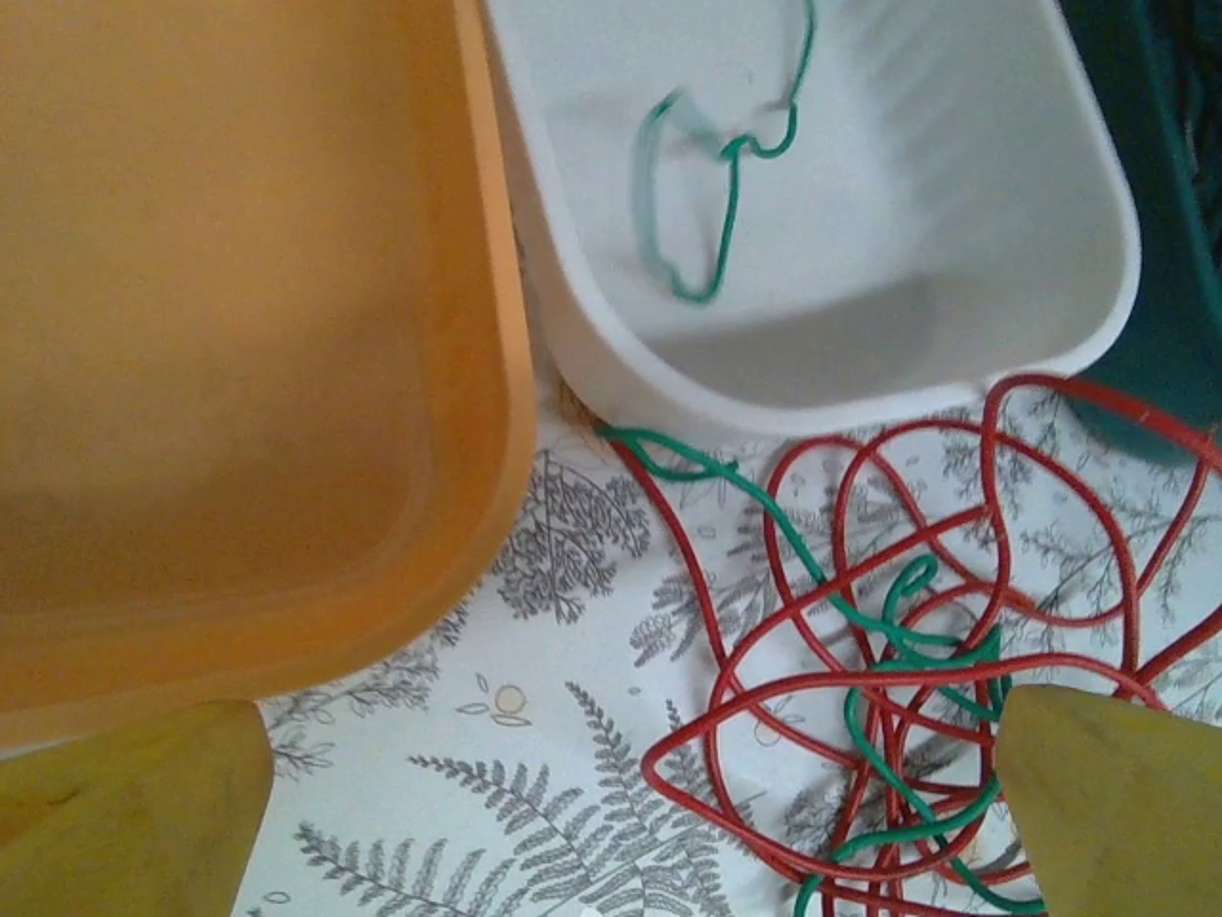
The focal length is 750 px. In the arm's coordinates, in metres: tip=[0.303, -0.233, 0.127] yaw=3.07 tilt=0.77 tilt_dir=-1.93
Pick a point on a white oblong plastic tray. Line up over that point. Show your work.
White oblong plastic tray: at (936, 247)
Spot straight below the gripper: (520, 703)
Offset right in the picture ≈ 0.135 m
Offset up in the picture ≈ 0.144 m
Picture right, in the arm's axes = (cos(yaw), sin(yaw)) = (cos(3.07), sin(3.07)) = (-0.997, 0.072)
Picture up, in the arm's axes = (-sin(yaw), cos(yaw)) = (-0.072, -0.997)
Move = offset right · picture right + offset up · picture up = 0.135 · (-0.997, 0.072) + 0.144 · (-0.072, -0.997) = (-0.145, -0.134) m
Target = tip + move = (0.303, -0.233) + (-0.145, -0.134) = (0.158, -0.367) m
Length of the move = √((-0.145)² + (-0.134)²) = 0.197 m
Lined up before moving (within 0.02 m)? 0.197 ≥ 0.02, so no
